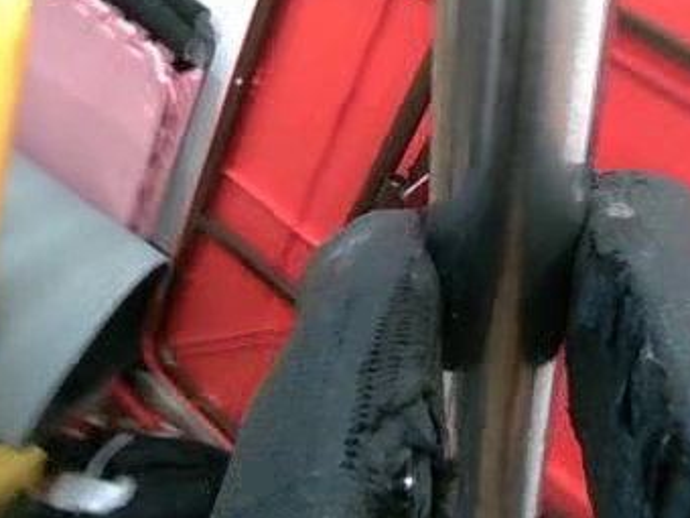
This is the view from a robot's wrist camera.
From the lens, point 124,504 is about 103.8 cm away.
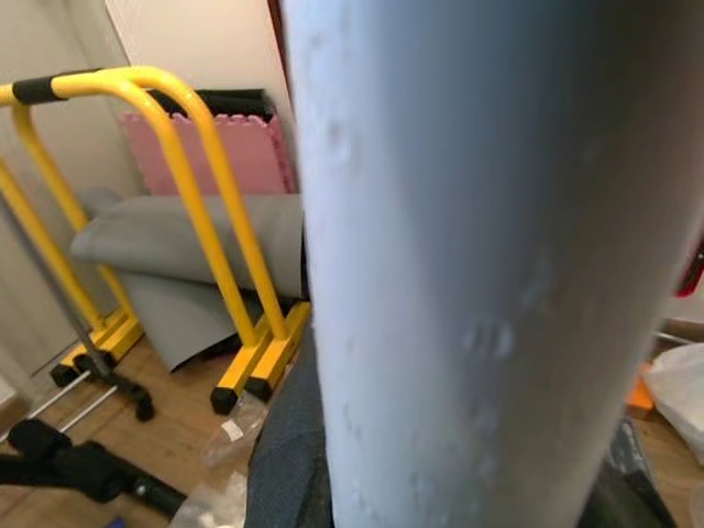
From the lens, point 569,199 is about 6.0 cm away.
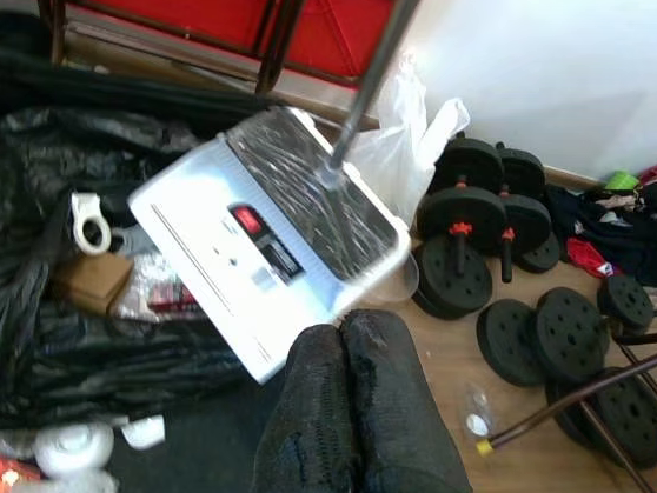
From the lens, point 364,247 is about 50.9 cm away.
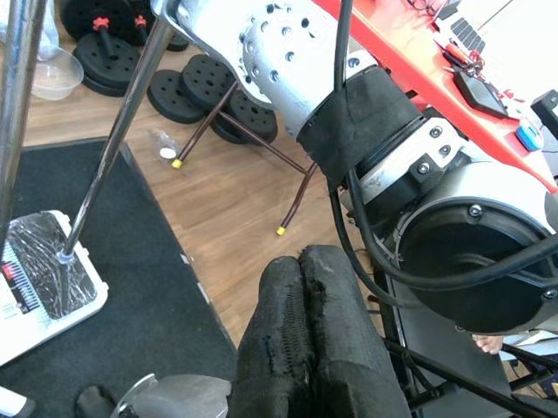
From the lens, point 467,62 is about 79.1 cm away.
